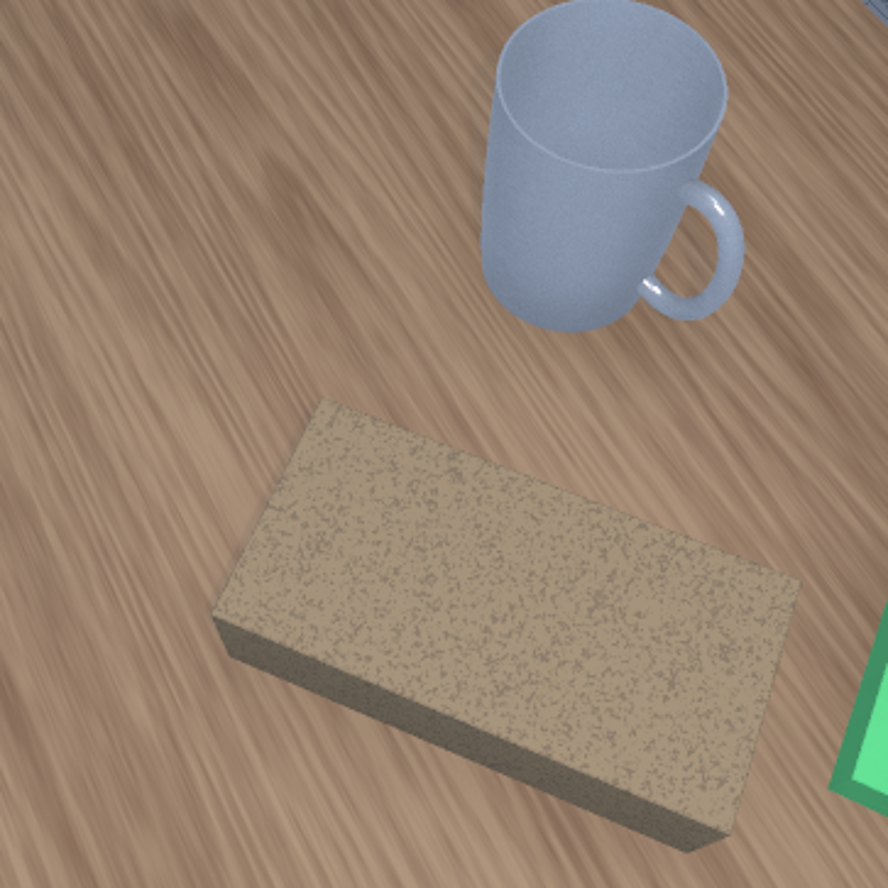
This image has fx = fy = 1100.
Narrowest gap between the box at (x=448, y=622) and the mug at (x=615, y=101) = 9.9 cm
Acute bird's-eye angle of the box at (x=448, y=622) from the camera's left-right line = 22 deg
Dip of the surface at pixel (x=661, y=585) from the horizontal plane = 0 deg
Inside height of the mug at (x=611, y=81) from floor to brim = 11.4 cm
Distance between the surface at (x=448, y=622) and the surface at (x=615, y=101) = 25.3 cm
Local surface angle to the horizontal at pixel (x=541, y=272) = 87 deg
